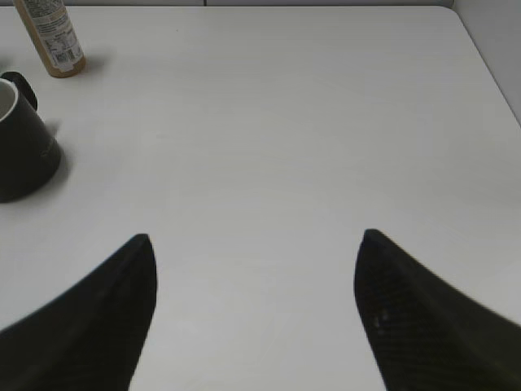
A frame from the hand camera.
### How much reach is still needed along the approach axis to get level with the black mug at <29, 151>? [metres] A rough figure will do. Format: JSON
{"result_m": 0.26}

